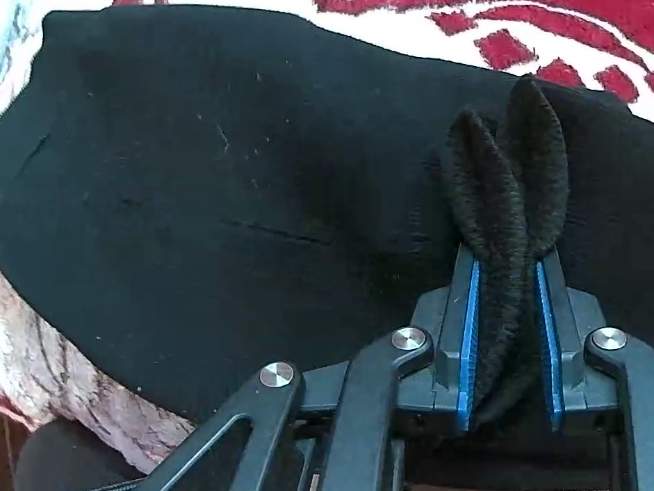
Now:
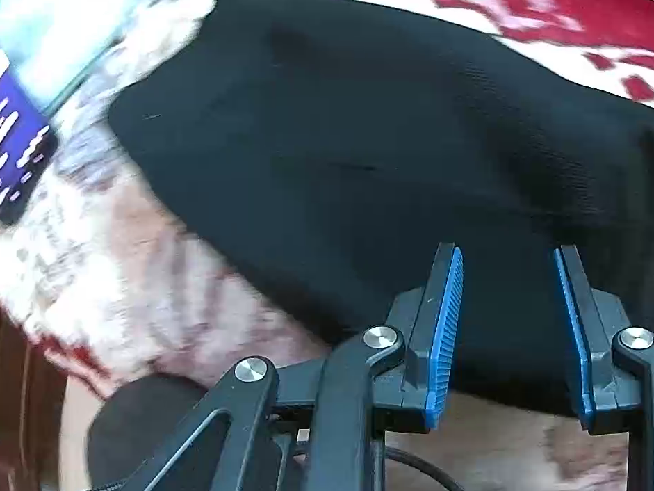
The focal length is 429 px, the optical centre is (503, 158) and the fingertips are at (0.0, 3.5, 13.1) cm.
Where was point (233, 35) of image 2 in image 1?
[60, 70]
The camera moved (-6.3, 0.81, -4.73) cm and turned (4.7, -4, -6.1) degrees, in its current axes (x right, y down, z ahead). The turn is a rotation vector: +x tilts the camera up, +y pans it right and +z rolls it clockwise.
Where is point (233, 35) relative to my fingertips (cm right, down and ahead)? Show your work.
Same point in image 1: (60, 70)
Lens distortion: too large to triangulate
Depth by eye ≈ 17.8 cm
Right of the camera ≈ -13.6 cm
Down from the camera ≈ -6.1 cm
From the fingertips = (right, down, depth) − fingertips = (-13.6, -6.1, 17.8) − (0.0, 3.5, 13.1) = (-13.6, -9.6, 4.7) cm
Between the fingers? no
